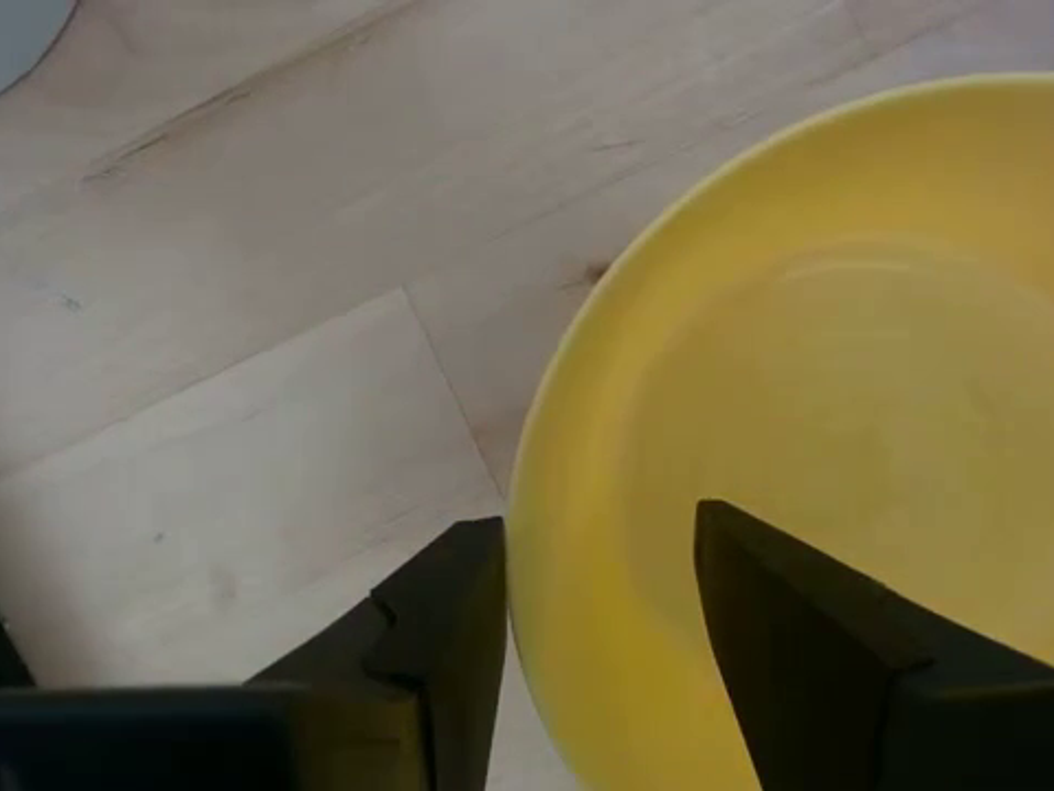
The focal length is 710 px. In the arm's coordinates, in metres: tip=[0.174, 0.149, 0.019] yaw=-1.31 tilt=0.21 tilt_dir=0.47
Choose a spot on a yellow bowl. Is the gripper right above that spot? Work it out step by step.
Yellow bowl: pixel (890, 352)
Where the gripper would land: (593, 519)
Gap right in the image ≈ 0.051 m
Gap up in the image ≈ 0.026 m
Image right, in the arm's axes = (cos(yaw), sin(yaw)) = (cos(-1.31), sin(-1.31)) = (0.258, -0.966)
Image up, in the arm's axes = (-sin(yaw), cos(yaw)) = (0.966, 0.258)
Move = gap right * image right + gap up * image up = 0.051 * (0.258, -0.966) + 0.026 * (0.966, 0.258) = (0.038, -0.043) m
Goal = tip + move = (0.174, 0.149) + (0.038, -0.043) = (0.212, 0.106) m
Length of the move = sqrt(0.038^2 + (-0.043)^2) = 0.057 m
Lined up (within 0.02 m)? 0.057 >= 0.02, so no
